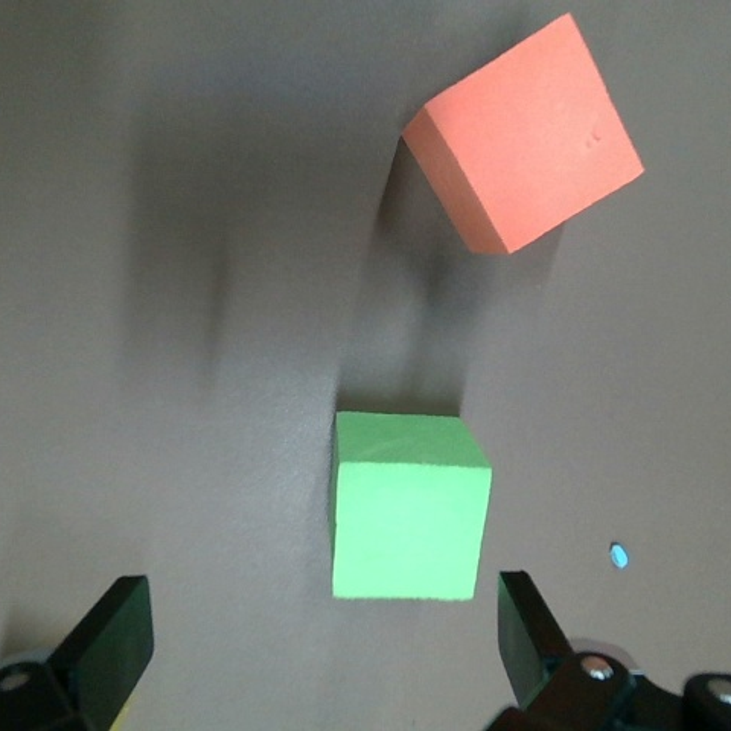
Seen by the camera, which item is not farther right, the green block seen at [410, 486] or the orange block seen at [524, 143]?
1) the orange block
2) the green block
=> 2) the green block
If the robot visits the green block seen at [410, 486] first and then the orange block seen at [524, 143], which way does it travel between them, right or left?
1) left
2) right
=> 2) right
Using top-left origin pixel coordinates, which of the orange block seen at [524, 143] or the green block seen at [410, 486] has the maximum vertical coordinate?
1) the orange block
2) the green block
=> 2) the green block
